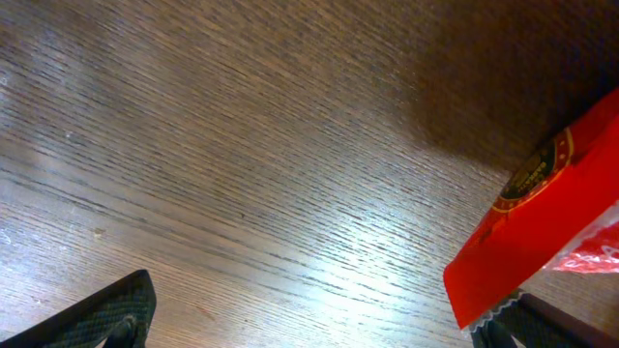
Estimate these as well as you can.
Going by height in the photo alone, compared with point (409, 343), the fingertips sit higher.
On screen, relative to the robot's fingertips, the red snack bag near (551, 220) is higher.
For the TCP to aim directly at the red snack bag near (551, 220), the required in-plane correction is 2.3 inches right and 1.2 inches up.
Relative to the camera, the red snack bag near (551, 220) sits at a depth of 2.9 inches.
